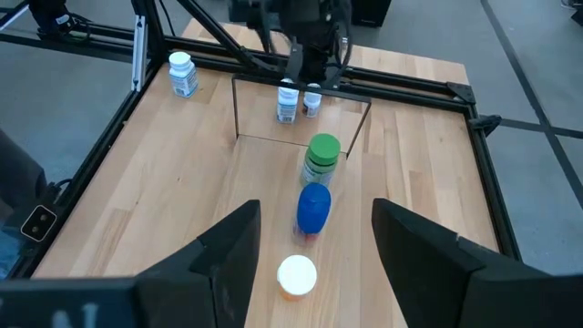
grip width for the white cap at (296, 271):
45 millimeters.
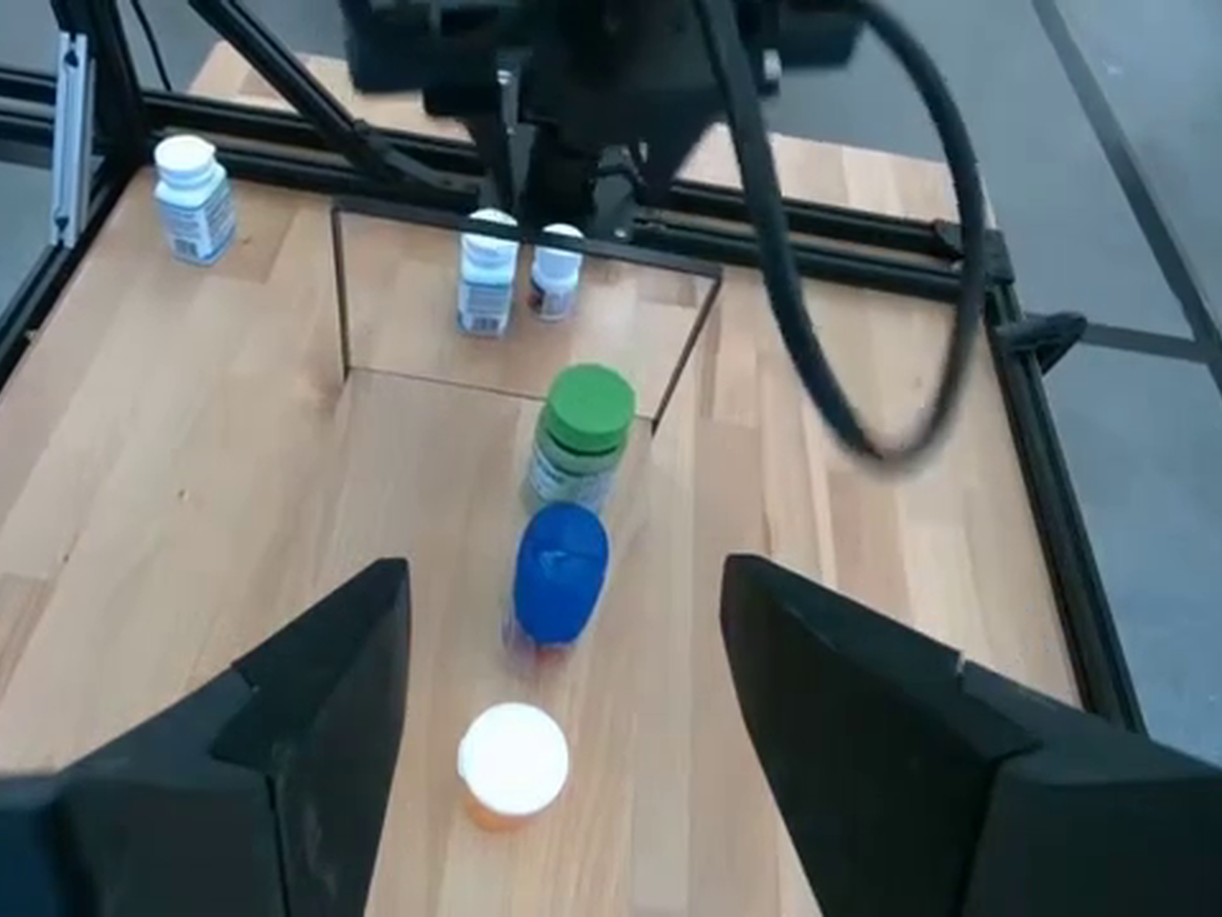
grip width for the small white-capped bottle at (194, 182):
52 millimeters.
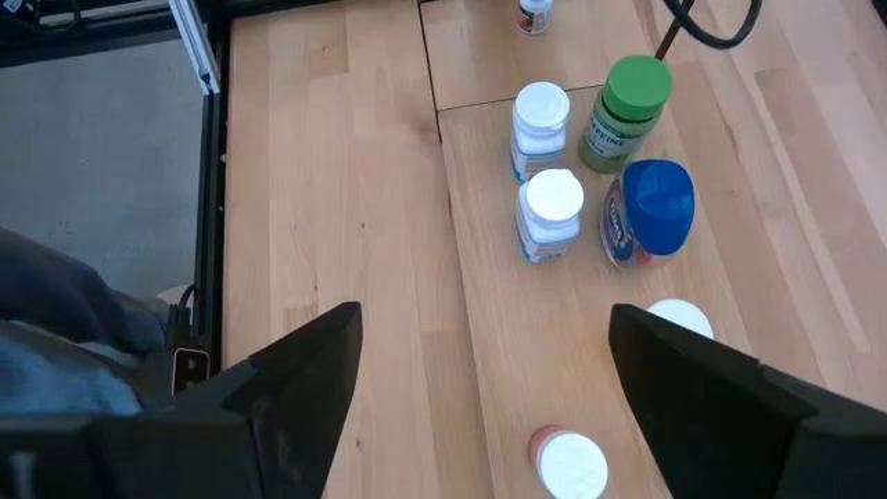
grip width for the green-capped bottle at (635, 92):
46 millimeters.
